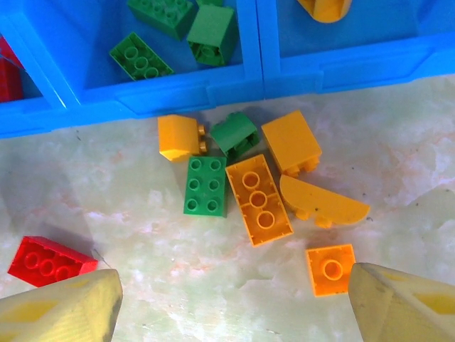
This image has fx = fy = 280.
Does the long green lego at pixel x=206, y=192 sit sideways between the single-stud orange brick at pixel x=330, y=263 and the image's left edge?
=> yes
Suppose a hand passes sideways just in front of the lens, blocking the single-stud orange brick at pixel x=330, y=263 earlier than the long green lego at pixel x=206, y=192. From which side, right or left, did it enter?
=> right
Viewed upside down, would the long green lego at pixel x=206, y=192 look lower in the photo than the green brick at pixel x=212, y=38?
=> no
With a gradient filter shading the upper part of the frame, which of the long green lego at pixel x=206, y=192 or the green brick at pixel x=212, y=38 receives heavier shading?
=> the green brick
